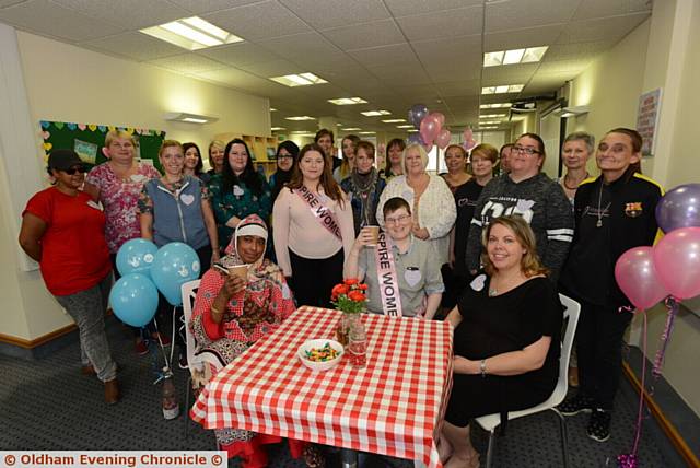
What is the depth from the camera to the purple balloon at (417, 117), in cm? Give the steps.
Opposite edges: (425, 105), (412, 125)
Actual size across the view ≈ 32.8 cm
Apparent size = √((425 − 412)² + (125 − 105)²) = 24 px
Focal length ≈ 360 px
Depth = focal length × actual size / apparent size = 360 × 32.8 / 24 = 492.0 cm
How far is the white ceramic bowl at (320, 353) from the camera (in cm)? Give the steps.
Opposite edges: (296, 353), (344, 353)
Actual size across the view ≈ 16.5 cm
Apparent size = 344 − 296 = 48 px
Depth = focal length × actual size / apparent size = 360 × 16.5 / 48 = 123.8 cm
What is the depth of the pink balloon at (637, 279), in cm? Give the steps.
Opposite edges: (630, 249), (649, 309)
Actual size across the view ≈ 26.6 cm
Apparent size = √((649 − 630)² + (309 − 249)²) = 63 px
Depth = focal length × actual size / apparent size = 360 × 26.6 / 63 = 152.0 cm
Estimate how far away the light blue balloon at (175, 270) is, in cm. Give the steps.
Opposite edges: (175, 241), (175, 306)
Actual size across the view ≈ 34.8 cm
Apparent size = 306 − 241 = 65 px
Depth = focal length × actual size / apparent size = 360 × 34.8 / 65 = 192.7 cm
